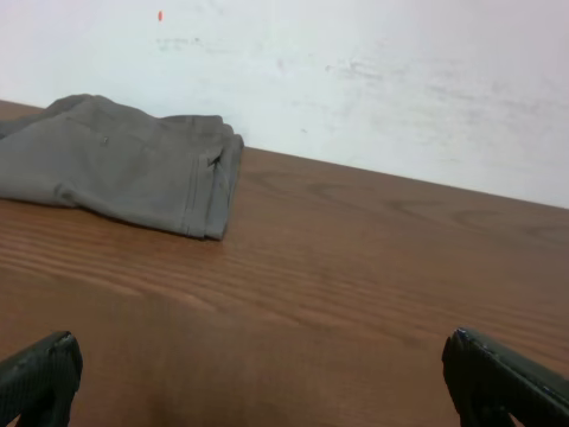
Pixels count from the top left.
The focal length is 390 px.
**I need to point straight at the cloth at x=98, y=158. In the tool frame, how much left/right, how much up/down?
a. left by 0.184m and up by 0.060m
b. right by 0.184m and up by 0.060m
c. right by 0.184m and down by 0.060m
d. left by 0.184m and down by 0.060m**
d.

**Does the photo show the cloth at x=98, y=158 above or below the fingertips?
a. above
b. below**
a.

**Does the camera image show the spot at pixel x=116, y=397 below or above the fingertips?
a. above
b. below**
b.

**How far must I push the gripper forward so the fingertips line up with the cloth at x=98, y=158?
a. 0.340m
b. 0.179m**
a.

